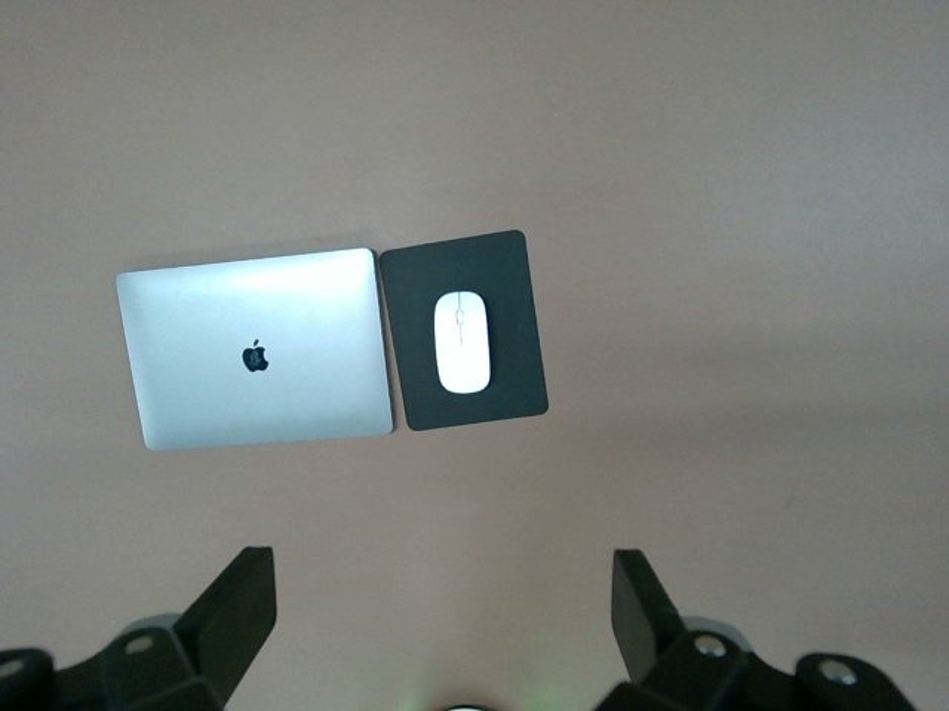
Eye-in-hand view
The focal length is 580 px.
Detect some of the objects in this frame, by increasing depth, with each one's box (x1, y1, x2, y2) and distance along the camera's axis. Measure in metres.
1. white computer mouse: [434, 292, 491, 394]; 0.624 m
2. black mouse pad: [380, 231, 549, 431]; 0.634 m
3. silver laptop: [117, 249, 393, 450]; 0.653 m

